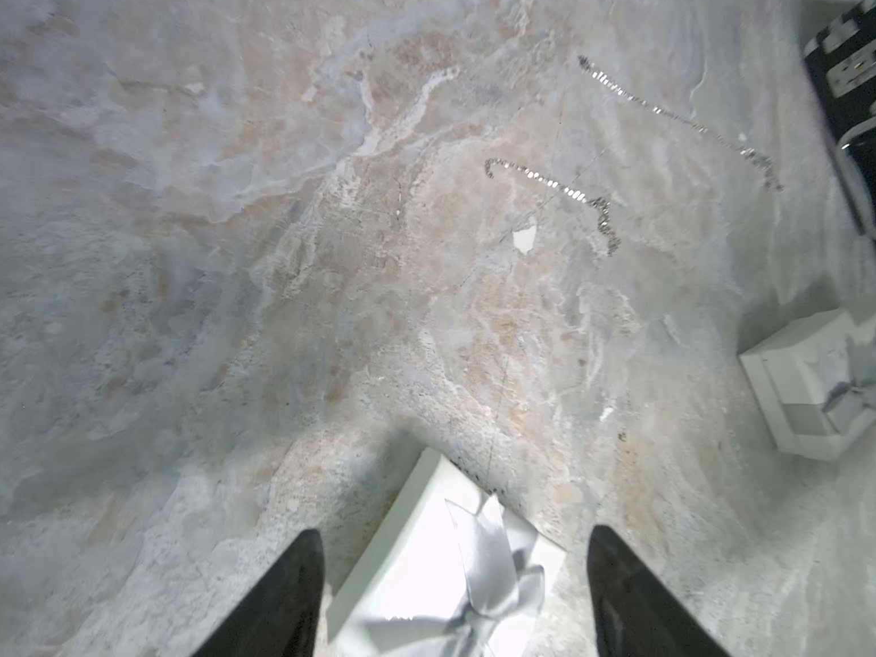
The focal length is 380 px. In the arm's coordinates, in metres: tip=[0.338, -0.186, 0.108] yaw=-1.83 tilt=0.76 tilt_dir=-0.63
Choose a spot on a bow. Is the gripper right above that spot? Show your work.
Bow: at (505, 594)
Where the gripper would land: (391, 479)
Offset right in the image ≈ 0.044 m
Offset up in the image ≈ -0.041 m
Image right, in the arm's axes = (cos(yaw), sin(yaw)) = (cos(-1.83), sin(-1.83)) = (-0.256, -0.967)
Image up, in the arm's axes = (-sin(yaw), cos(yaw)) = (0.967, -0.256)
Move = offset right × image right + offset up × image up = 0.044 × (-0.256, -0.967) + (-0.041) × (0.967, -0.256) = (-0.051, -0.032) m
Target = tip + move = (0.338, -0.186) + (-0.051, -0.032) = (0.287, -0.218) m
Length of the move = √((-0.051)² + (-0.032)²) = 0.060 m
Lined up (within 0.02 m)? 0.060 ≥ 0.02, so no
